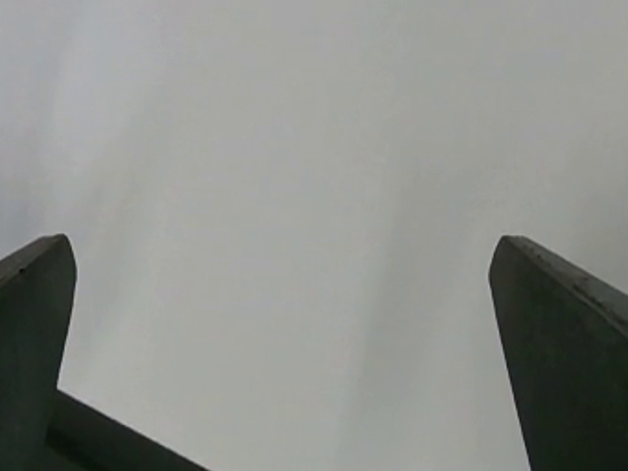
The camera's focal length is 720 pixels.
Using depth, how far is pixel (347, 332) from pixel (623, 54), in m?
Around 0.166 m.
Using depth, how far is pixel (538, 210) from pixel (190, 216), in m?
Around 0.211 m.
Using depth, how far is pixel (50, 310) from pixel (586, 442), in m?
Around 0.093 m.
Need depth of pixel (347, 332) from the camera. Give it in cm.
Around 33.7 cm.
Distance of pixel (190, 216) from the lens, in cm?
Around 43.0 cm.
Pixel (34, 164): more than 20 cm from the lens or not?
Yes.
